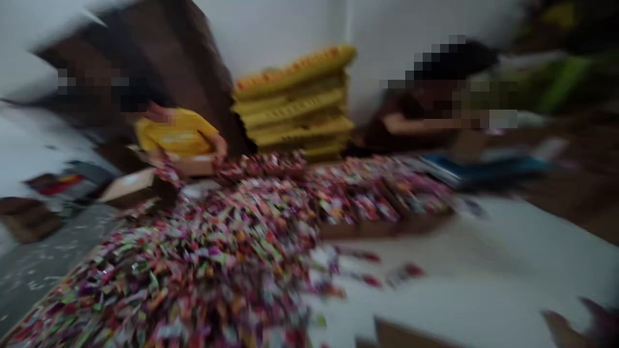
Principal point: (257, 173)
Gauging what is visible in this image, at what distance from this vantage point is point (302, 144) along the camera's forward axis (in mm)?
1587

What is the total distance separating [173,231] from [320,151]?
1587 mm

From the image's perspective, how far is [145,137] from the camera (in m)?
0.944

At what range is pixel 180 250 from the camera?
567 millimetres

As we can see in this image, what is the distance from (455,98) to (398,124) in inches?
7.00

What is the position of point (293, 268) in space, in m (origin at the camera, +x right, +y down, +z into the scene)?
(0.123, 0.431, 0.517)

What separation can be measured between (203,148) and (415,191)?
1.098 meters

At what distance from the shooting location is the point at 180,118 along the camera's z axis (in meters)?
0.931

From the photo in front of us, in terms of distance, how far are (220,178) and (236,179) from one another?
9.7 cm

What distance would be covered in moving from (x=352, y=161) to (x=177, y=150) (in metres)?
1.136

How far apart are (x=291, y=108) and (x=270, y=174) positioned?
832mm

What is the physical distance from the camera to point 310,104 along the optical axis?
1.224m

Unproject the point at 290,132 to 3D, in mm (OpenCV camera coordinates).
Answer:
(312, -516, 1434)

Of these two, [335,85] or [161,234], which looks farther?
[335,85]

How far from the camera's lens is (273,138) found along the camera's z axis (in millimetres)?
1490

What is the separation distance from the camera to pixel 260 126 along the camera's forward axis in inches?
55.49

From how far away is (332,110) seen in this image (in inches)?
51.94

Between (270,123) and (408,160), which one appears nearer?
(408,160)

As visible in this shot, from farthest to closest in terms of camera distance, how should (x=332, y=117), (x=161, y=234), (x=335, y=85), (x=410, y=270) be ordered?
(x=332, y=117), (x=335, y=85), (x=161, y=234), (x=410, y=270)

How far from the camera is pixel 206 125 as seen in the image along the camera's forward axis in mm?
993

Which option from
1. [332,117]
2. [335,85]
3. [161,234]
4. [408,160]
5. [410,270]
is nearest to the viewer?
[410,270]

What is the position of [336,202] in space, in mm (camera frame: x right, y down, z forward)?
(291, 141, 563)

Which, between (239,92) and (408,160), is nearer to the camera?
(408,160)
